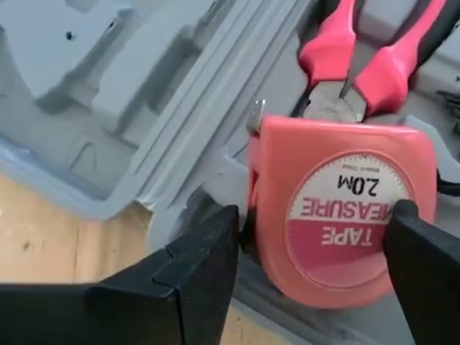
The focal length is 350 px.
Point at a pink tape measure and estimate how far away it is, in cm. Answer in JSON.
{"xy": [334, 169], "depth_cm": 9.6}
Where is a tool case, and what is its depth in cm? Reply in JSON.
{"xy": [161, 131], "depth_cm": 12.5}
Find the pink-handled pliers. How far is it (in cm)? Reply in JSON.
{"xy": [377, 94], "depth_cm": 12.6}
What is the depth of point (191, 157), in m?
0.120
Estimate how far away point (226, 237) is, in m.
0.087
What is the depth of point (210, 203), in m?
0.121
